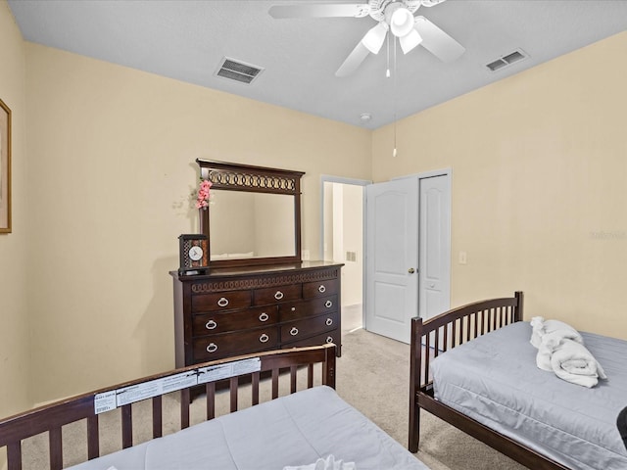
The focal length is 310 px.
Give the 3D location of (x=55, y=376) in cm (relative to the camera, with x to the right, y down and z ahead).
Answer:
(-203, 111, 245)

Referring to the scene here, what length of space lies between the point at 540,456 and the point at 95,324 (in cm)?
309

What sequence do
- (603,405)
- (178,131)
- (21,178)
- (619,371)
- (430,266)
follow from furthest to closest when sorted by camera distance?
(430,266) > (178,131) > (21,178) > (619,371) > (603,405)

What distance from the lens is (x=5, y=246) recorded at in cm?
190

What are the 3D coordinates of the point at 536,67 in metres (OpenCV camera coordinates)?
(1.96, -1.48, 2.74)

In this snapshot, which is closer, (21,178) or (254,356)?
(254,356)

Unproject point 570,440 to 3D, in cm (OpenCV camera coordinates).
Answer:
(111, 88, 134)

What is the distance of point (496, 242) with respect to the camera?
3072mm

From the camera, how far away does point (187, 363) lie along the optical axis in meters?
2.47

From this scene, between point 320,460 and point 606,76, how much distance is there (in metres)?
3.24

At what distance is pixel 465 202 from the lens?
10.9 ft

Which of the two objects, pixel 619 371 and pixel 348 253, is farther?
pixel 348 253

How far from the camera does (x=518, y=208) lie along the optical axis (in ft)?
9.53

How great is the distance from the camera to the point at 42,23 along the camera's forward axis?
2129mm

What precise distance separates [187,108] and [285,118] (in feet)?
3.57

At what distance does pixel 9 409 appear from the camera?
1.92 metres

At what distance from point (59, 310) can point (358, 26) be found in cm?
310

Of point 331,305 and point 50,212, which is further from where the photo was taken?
point 331,305

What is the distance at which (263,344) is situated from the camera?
280 cm

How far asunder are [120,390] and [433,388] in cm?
174

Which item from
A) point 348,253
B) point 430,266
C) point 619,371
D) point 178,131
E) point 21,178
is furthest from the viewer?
point 348,253

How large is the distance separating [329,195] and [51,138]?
361cm

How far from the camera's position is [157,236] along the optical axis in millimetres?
2840
